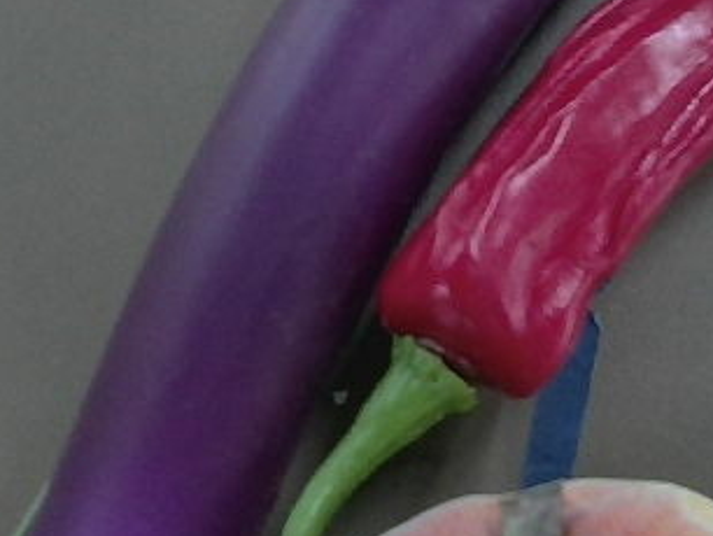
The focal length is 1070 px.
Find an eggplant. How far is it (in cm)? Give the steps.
Position in the image: (404, 17)
Edge pixels: (182, 185), (370, 288)
Apparent size = sqrt((370 - 182)^2 + (288 - 185)^2) = 214 px
True size ≈ 3.8 cm
Distance from the camera = focal length * true size / apparent size = 1070 * 3.8 / 214 = 19.0 cm
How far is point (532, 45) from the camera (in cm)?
22.8
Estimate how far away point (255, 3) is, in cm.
23.0
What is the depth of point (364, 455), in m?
0.176
